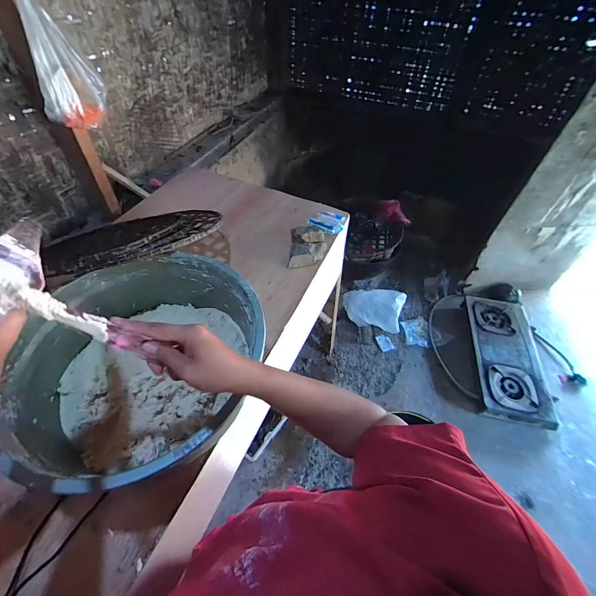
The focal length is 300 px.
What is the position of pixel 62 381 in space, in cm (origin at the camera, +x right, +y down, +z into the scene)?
(-44.4, 15.8, 57.1)

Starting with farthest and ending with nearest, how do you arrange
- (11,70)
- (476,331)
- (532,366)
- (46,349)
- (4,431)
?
(476,331)
(532,366)
(11,70)
(46,349)
(4,431)

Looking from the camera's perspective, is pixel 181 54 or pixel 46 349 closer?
pixel 46 349

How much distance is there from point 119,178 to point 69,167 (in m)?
0.139

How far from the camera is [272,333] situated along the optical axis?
0.703 metres

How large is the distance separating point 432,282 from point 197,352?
1996mm

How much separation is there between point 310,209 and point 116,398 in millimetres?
771

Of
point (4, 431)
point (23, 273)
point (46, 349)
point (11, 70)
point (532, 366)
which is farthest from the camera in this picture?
point (532, 366)

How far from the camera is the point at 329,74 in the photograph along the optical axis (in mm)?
1858

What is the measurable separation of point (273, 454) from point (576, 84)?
8.605ft

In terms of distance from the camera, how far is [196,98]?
1.369m

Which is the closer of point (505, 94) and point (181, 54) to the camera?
point (181, 54)

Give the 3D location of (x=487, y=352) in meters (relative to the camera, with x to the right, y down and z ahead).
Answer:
(0.950, 0.276, 1.522)

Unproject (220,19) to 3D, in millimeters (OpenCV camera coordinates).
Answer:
(-342, -1223, 1331)

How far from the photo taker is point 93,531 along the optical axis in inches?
18.86

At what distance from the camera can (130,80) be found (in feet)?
3.416

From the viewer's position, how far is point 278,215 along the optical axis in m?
0.963

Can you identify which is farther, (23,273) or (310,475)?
(310,475)

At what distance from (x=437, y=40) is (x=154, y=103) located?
1.564 metres

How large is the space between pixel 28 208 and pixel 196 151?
71.3cm

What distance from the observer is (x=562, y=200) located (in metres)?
1.722

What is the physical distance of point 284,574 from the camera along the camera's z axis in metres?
0.268

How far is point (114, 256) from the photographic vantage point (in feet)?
1.839
